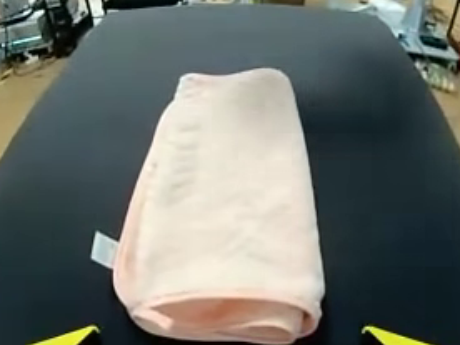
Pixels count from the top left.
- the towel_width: 18.9 centimeters.
